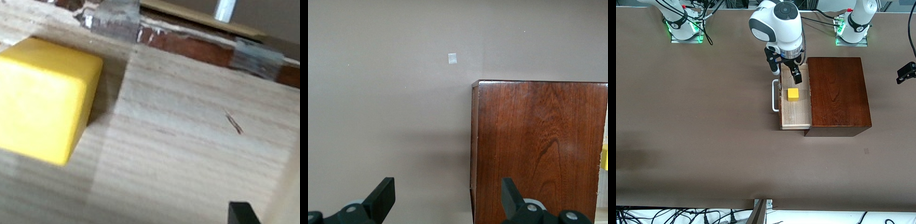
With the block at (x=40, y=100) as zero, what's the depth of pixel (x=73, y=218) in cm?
Approx. 8.5 centimeters
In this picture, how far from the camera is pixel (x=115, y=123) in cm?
Approx. 26.4 centimeters
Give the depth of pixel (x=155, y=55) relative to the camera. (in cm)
Approx. 24.5 centimeters
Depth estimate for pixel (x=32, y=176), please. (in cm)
Approx. 28.3 centimeters
